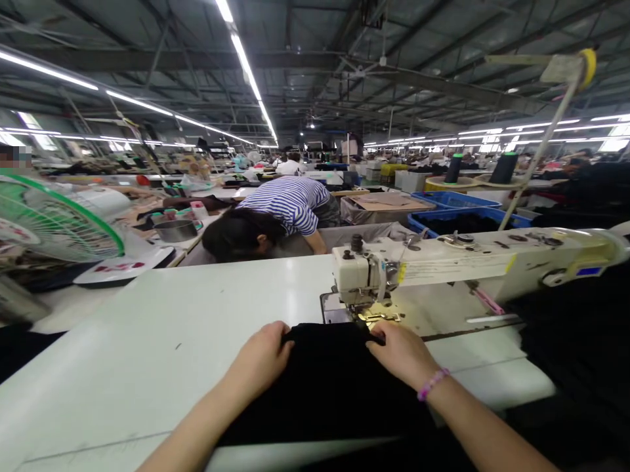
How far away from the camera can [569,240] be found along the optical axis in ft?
1.008

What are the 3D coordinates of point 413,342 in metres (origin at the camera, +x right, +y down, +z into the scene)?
(0.146, 0.211, 0.286)

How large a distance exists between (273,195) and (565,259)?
866 millimetres

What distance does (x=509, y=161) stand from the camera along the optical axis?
1.621 feet

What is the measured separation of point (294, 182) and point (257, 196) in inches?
8.01

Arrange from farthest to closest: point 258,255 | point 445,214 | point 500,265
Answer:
point 445,214
point 258,255
point 500,265

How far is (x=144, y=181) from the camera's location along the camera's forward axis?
80.99 inches

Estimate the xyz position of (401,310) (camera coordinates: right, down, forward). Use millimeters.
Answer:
(192, 219, 429)

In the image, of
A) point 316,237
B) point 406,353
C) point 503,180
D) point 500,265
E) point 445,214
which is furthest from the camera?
point 445,214

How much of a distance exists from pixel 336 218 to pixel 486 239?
904 millimetres

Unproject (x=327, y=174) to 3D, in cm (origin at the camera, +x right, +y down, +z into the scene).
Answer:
(12.5, -75.4, 190.0)

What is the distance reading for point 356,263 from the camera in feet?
0.980

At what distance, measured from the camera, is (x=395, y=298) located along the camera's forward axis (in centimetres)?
46.6

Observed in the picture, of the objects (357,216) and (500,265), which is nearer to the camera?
(500,265)

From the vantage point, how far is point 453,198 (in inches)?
75.66

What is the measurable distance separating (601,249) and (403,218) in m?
1.070

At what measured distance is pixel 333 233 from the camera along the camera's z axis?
3.486 ft

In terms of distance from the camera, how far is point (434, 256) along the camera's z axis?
29.7cm

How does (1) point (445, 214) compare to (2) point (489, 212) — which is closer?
(1) point (445, 214)

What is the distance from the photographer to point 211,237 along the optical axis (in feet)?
2.321

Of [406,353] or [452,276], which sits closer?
[406,353]

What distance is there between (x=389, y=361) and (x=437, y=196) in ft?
7.083

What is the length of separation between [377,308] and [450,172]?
55.4 centimetres
